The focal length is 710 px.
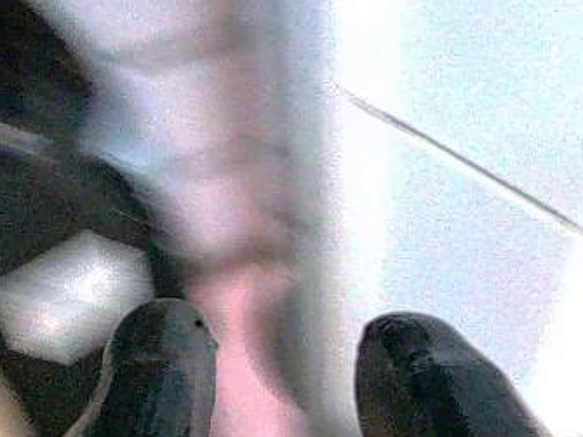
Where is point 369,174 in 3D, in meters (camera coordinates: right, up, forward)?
(0.034, 0.019, 0.324)

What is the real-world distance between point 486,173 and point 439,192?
0.100ft

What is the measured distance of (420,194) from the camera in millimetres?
302

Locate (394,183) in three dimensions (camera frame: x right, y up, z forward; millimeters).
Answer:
(44, 15, 314)

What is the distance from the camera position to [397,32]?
0.27m

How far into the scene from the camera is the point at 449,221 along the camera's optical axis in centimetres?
29.2

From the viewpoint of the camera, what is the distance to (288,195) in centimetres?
36.5

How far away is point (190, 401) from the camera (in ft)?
0.24

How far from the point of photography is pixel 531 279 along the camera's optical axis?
26.3 centimetres

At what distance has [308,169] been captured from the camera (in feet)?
1.12

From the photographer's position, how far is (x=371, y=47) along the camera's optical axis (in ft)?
0.94

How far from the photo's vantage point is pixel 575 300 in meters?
0.25

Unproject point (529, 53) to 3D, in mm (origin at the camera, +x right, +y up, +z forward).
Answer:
(72, 50, 225)

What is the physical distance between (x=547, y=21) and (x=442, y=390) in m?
0.17
